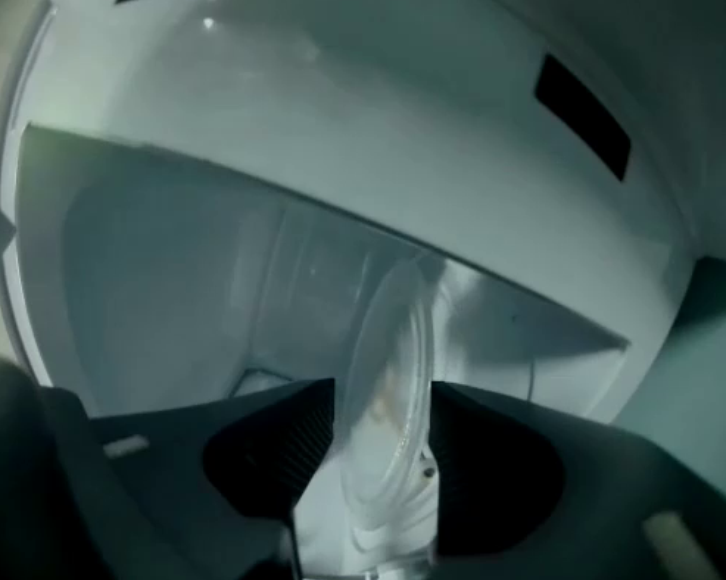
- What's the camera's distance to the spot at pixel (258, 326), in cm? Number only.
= 32.6
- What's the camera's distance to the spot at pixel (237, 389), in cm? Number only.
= 31.5
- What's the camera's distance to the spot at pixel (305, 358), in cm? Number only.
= 34.2
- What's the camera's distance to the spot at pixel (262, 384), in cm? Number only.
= 33.3
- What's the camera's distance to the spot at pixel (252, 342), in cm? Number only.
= 33.4
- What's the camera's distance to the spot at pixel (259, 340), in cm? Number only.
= 33.4
